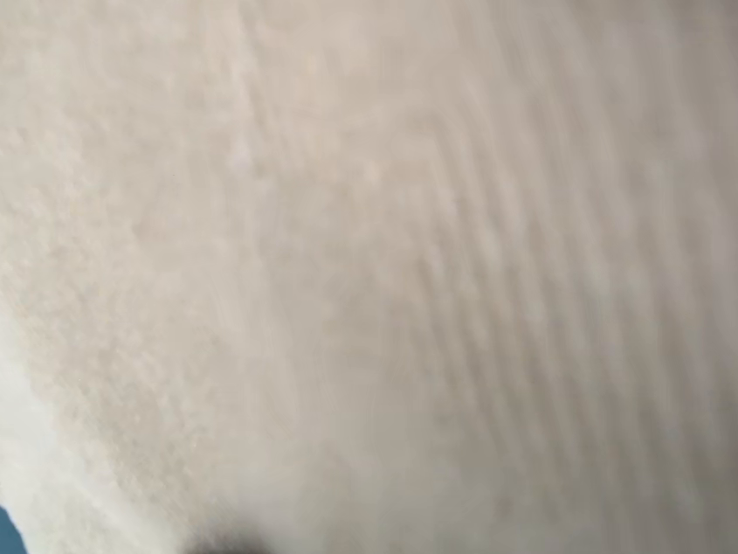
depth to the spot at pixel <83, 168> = 0.060 m.
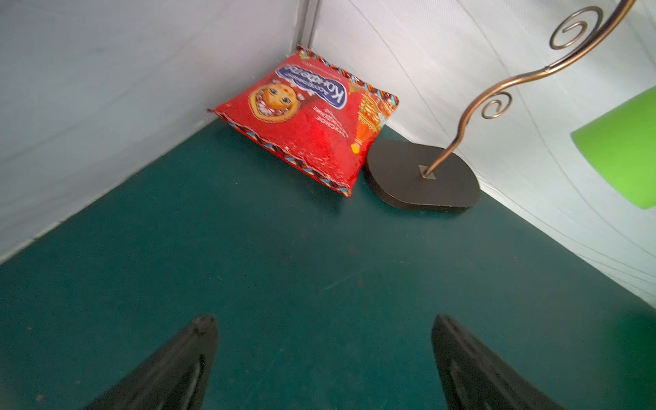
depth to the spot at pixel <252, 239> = 0.256 m.
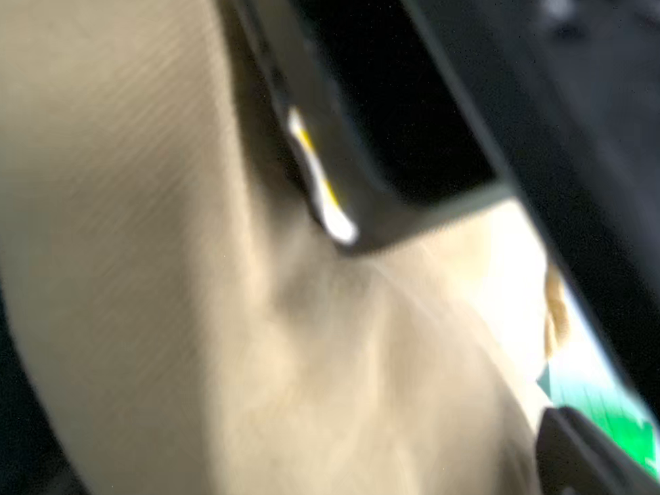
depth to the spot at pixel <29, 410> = 0.092 m.
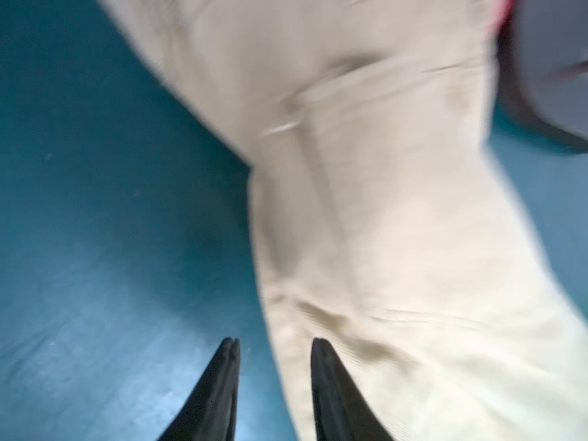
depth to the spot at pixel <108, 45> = 0.101 m.
